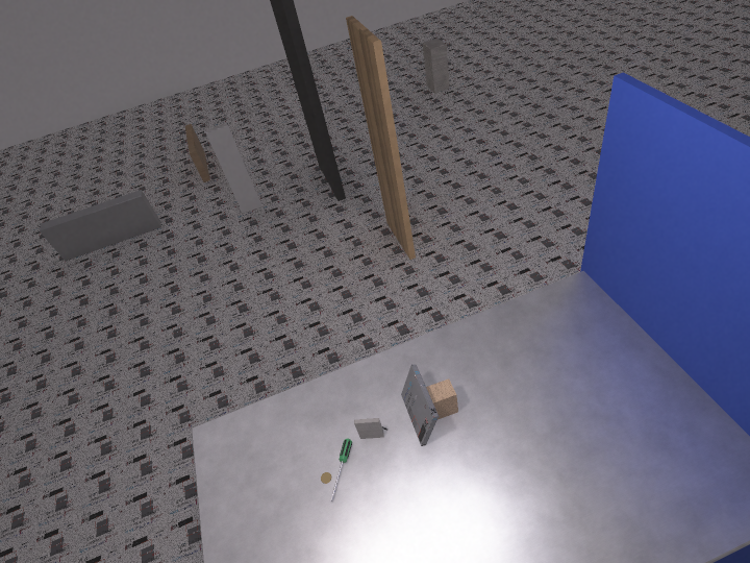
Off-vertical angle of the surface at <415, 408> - 21°
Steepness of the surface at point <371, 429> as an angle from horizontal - 90°
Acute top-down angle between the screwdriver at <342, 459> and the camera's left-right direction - 77°
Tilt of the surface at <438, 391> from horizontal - 0°
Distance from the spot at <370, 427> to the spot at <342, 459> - 3.4in
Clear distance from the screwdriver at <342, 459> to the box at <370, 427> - 0.7in
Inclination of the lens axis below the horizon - 45°
